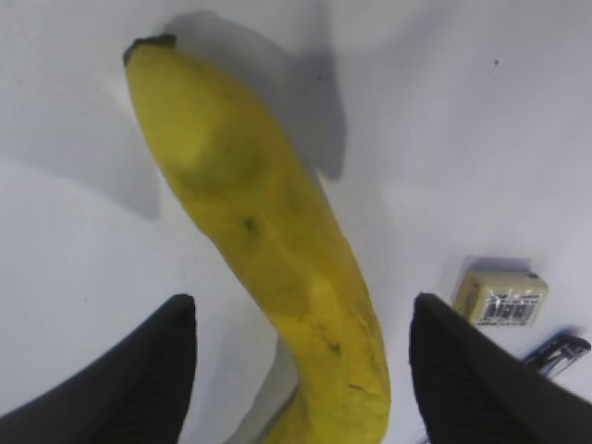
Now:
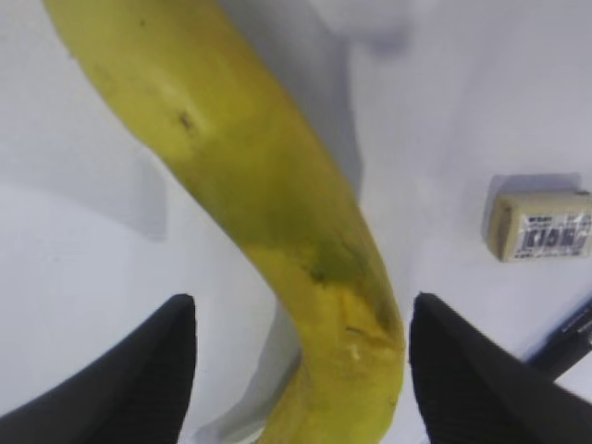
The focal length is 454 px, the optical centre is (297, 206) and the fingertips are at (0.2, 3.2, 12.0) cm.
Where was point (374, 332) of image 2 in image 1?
[371, 389]
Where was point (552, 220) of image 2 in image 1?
[509, 297]
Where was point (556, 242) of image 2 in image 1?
[509, 315]
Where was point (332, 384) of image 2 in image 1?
[330, 431]
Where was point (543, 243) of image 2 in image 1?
[500, 315]
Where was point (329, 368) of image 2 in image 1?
[330, 417]
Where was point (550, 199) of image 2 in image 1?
[509, 279]
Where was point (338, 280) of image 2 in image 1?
[349, 349]
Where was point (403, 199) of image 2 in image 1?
[394, 270]
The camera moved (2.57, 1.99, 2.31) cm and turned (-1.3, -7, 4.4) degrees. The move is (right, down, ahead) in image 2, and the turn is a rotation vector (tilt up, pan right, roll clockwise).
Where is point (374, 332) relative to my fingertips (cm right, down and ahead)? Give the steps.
Same point in image 1: (371, 389)
Lens distortion: small
Without the rotation = (371, 389) rotated by (1.3, 7, -4.4) degrees = (442, 374)
Parallax in x = 442 - 374 = 68 px
Pixels from centre = 442 - 297 = 145 px
Depth = (focal length * move right - pixels from centre * move ahead) / parallax = (454 * 2.57 - 145 * 2.31) / 68 = (1166.78 - 334.95) / 68 = 831.83 / 68 = 12.2 cm
Right of the camera = (x - centre x) * depth / focal length = (374 - 297) * 12.2 / 454 = 2.1 cm
Down from the camera = (y - centre y) * depth / focal length = (332 - 206) * 12.2 / 454 = 3.4 cm
Offset = (right, down, depth) - fingertips = (2.1, 3.4, 12.2) - (0.2, 3.2, 12.0) = (1.9, 0.2, 0.2) cm
Between the fingers? yes
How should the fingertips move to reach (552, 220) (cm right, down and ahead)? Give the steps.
Same point in image 1: (509, 297)
Lens distortion: small
Without the rotation = (509, 297) rotated by (1.3, 7, -4.4) degrees = (587, 272)
Parallax in y = 272 - 220 = 52 px
Pixels from centre = 272 - 206 = 66 px
Depth = (focal length * move down - pixels from centre * move ahead) / parallax = (454 * 1.99 - 66 * 2.31) / 52 = (903.46 - 152.46) / 52 = 751 / 52 = 14.4 cm
Right of the camera = (x - centre x) * depth / focal length = (552 - 297) * 14.4 / 454 = 8.1 cm
Down from the camera = (y - centre y) * depth / focal length = (220 - 206) * 14.4 / 454 = 0.4 cm
Offset = (right, down, depth) - fingertips = (8.1, 0.4, 14.4) - (0.2, 3.2, 12.0) = (7.9, -2.8, 2.4) cm
Between the fingers? no
